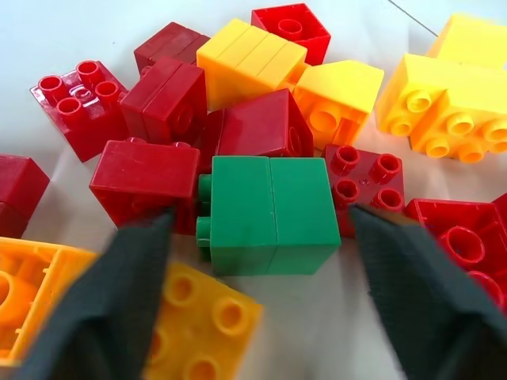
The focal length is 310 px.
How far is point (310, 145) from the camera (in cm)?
12.5
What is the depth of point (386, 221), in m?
0.084
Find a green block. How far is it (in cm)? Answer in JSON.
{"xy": [306, 225], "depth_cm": 8.9}
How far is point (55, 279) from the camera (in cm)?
8.1
